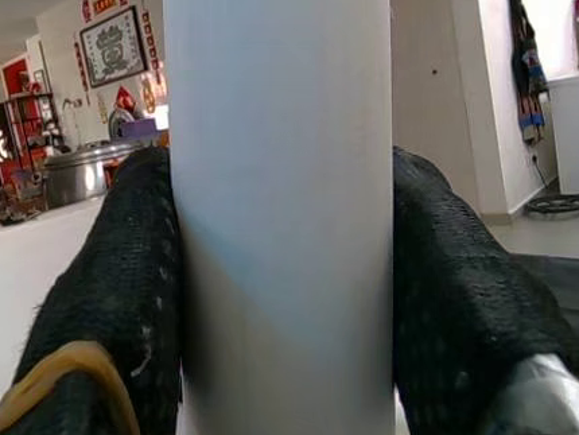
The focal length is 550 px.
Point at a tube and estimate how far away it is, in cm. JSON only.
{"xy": [274, 112], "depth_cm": 6.6}
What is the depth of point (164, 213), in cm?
7.3
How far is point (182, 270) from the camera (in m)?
0.073
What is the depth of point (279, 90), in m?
0.066
